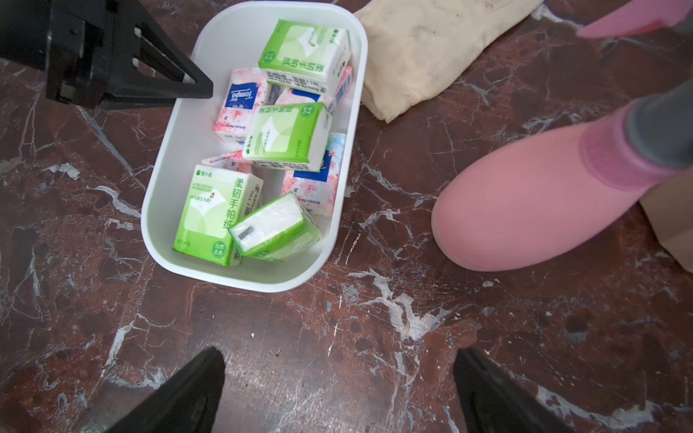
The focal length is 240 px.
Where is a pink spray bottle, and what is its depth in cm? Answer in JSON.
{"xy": [547, 190], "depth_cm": 11.8}
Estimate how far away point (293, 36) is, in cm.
22.9
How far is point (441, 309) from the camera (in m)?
0.221
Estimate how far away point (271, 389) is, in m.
0.222
